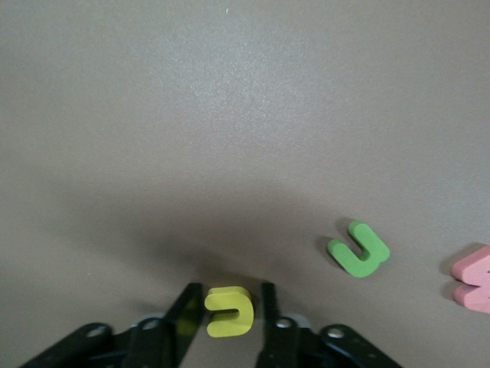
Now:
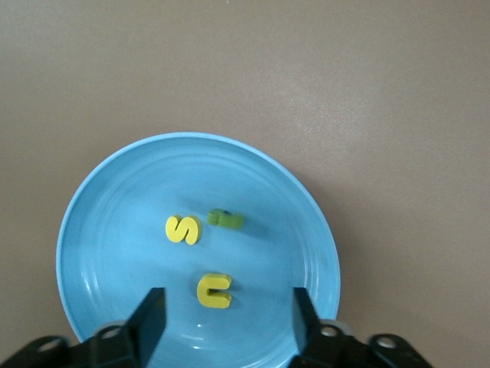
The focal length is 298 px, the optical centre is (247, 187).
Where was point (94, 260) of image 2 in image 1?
out of view
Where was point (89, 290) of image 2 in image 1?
out of view
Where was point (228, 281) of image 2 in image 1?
out of view
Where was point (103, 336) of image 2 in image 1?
on the gripper
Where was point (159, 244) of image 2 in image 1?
out of view
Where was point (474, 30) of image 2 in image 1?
out of view
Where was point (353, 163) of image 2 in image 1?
out of view
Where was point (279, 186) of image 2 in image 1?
out of view
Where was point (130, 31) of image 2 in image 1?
out of view
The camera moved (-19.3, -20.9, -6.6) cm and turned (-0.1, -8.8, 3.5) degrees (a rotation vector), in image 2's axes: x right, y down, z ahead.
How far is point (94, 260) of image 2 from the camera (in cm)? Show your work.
Same point in image 1: out of view, so can't triangulate
Depth by eye ≈ 21.9 cm
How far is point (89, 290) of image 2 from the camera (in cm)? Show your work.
Same point in image 1: out of view, so can't triangulate
Depth by eye ≈ 22.0 cm
